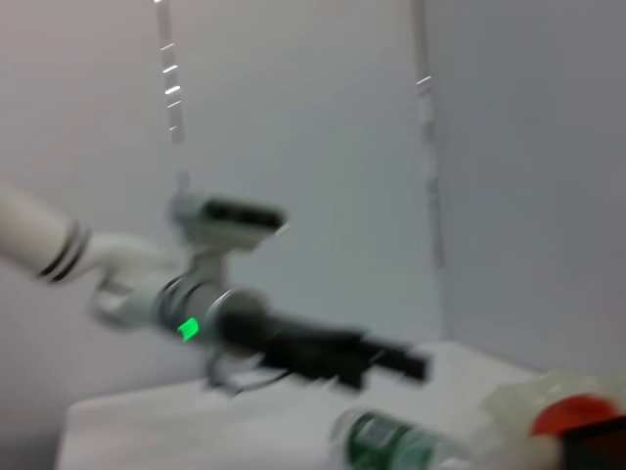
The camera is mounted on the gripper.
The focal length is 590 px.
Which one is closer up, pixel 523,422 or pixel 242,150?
Pixel 523,422.
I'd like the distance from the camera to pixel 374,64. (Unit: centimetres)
~95.0 centimetres.
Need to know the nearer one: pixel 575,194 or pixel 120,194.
Pixel 575,194.
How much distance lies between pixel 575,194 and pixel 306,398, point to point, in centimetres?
~40.9 centimetres.
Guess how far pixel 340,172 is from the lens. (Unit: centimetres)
~93.9 centimetres.
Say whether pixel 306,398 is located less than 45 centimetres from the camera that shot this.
No.
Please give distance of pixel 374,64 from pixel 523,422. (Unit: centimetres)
~60.8 centimetres.
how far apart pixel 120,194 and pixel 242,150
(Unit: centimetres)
~18.5 centimetres.
